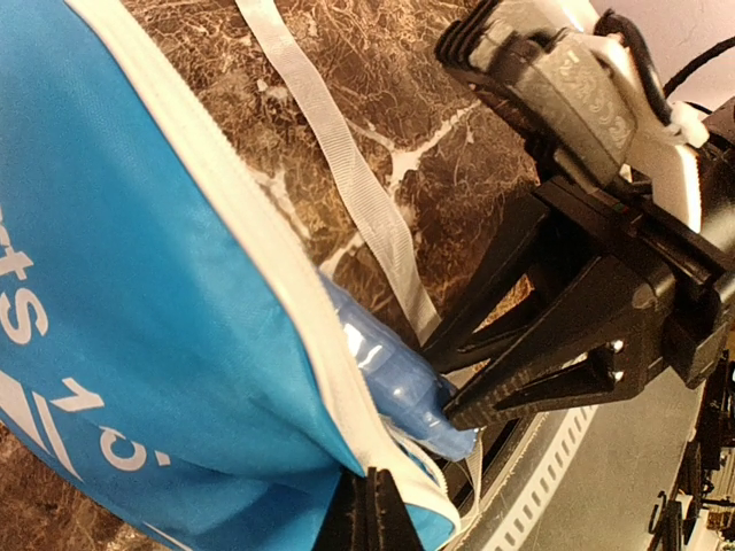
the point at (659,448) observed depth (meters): 0.36
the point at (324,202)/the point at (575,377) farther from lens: point at (324,202)
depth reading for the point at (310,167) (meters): 0.16
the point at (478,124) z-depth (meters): 0.22
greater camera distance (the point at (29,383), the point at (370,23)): point at (370,23)
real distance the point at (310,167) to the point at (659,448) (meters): 0.52
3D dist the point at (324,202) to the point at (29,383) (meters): 0.13
